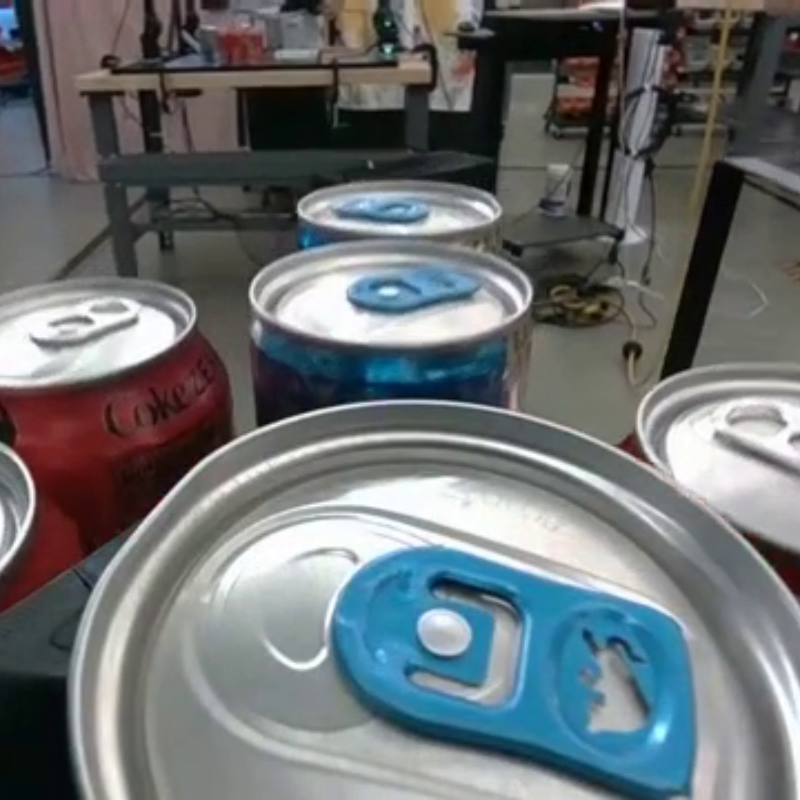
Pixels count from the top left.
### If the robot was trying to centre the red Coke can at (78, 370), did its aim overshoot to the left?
no

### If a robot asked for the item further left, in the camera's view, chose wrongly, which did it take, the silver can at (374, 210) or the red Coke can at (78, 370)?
the silver can

